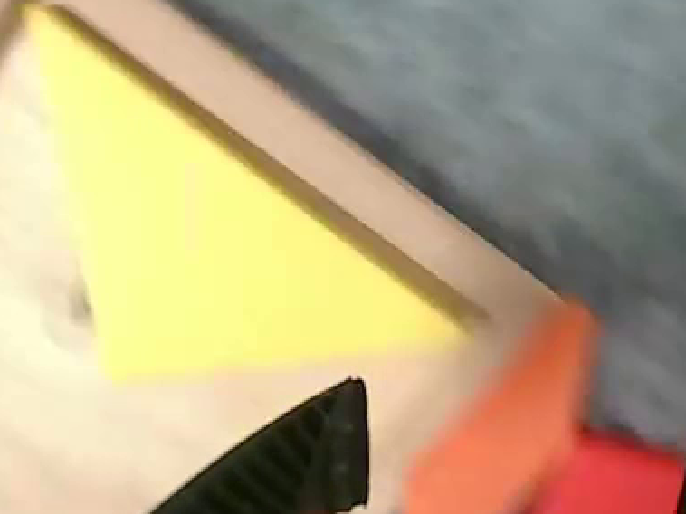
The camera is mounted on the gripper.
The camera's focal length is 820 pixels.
Tell me the distance from the camera to the point at (167, 467). (Unit: meters)
0.179 metres
How far from the camera would you say the point at (400, 225) is? (Unit: meters)
0.153 metres
depth from camera for the point at (545, 281)
(Unit: meters)
0.169 metres
how far away is the point at (28, 266) from the camera in this shot
(Unit: meters)
0.165 metres
How far is the point at (131, 513) from where the picture was taken? (Unit: meters)
0.183 metres
